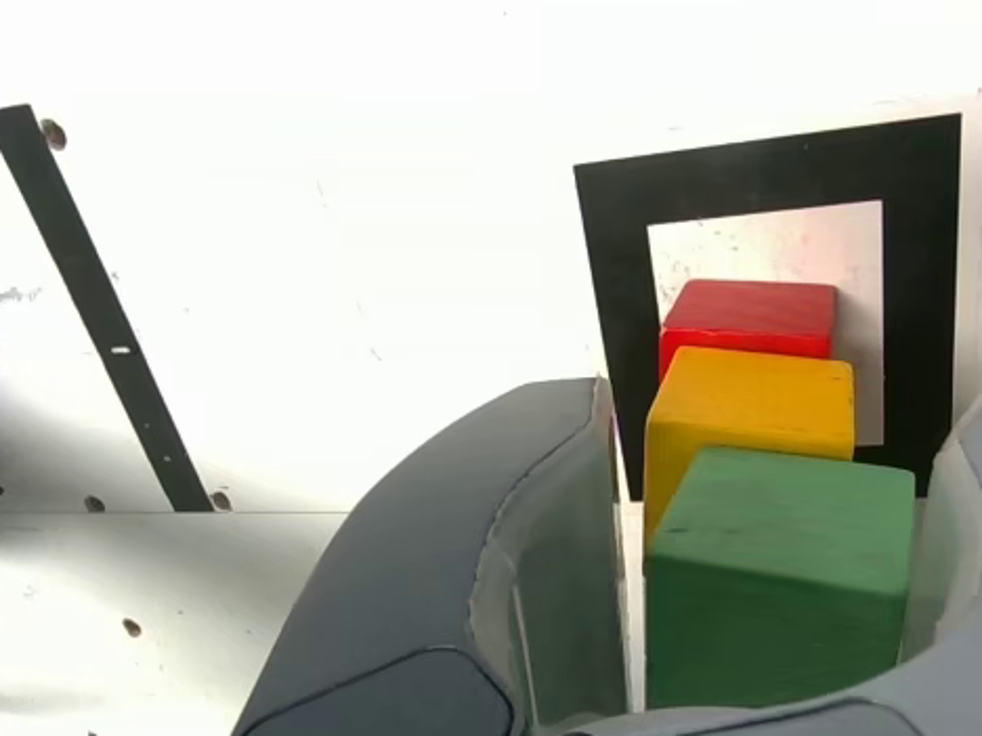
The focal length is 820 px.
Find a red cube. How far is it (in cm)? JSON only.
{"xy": [750, 315], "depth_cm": 20.1}
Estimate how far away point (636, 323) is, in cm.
23.9
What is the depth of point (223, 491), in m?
0.313
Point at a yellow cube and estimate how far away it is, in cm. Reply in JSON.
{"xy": [722, 397], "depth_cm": 16.9}
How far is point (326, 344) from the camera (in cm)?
26.9
